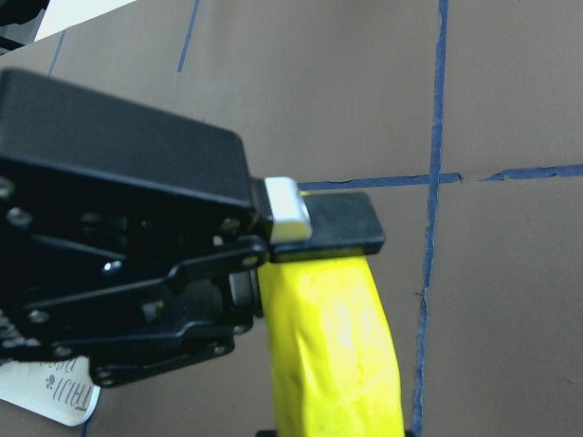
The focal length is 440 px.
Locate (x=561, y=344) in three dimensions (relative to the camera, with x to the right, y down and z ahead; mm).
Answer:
(200, 93, 322)

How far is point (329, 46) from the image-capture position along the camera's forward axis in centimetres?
53.7

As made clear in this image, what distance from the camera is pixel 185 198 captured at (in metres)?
0.111

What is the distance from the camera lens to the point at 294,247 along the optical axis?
0.141 m

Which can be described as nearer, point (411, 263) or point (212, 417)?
point (411, 263)

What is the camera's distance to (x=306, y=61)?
54.9cm

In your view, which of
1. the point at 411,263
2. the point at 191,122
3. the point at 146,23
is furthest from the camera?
the point at 146,23

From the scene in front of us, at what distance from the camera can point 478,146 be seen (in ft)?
1.318

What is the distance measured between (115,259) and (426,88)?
1.327 feet

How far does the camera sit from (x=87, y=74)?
827mm

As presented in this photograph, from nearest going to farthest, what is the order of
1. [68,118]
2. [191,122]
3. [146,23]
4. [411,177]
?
[68,118] < [191,122] < [411,177] < [146,23]

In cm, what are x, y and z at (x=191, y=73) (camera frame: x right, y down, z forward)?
(-15.0, -21.8, 66.1)

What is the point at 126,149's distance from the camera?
0.106m

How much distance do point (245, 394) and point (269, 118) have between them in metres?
0.321

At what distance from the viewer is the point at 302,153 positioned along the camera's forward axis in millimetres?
504

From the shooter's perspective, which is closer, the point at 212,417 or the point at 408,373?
the point at 408,373

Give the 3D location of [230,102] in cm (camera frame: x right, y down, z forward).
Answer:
(-8.2, -15.7, 59.5)

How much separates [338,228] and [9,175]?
9.5cm

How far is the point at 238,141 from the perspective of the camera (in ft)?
0.440

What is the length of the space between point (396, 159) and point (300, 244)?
322 millimetres

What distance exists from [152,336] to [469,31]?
44.0cm

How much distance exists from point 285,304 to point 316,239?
0.023 metres

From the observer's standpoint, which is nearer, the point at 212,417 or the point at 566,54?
the point at 566,54
